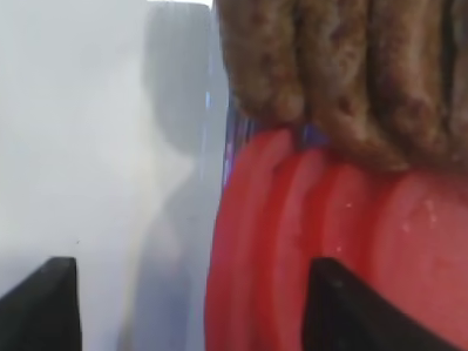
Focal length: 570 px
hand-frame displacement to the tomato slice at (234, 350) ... 11 millimetres right; 32 millimetres down; 25 millimetres forward
